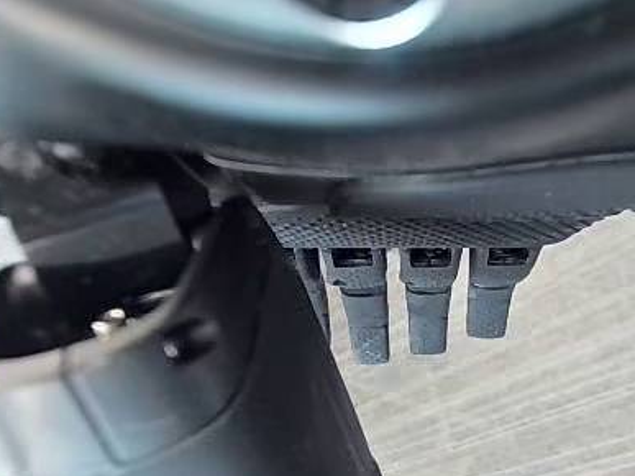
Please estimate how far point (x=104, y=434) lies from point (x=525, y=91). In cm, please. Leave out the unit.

5.9

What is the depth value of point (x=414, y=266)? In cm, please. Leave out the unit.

12.6

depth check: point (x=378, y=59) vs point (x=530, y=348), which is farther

point (x=530, y=348)

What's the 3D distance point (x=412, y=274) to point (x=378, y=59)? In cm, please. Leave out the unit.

8.5

